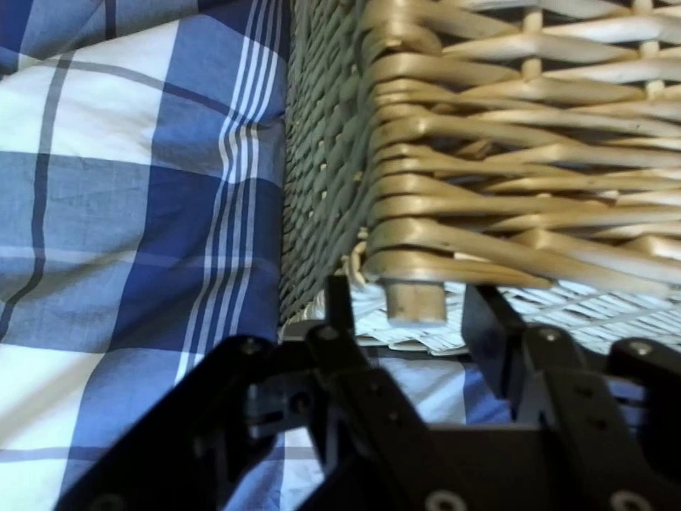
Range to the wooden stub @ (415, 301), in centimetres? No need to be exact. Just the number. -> 16
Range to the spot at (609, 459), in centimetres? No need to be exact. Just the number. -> 8
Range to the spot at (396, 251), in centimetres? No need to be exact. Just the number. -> 16
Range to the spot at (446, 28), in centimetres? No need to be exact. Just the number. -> 17
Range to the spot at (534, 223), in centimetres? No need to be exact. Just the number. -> 16
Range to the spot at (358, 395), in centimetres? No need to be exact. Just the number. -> 10
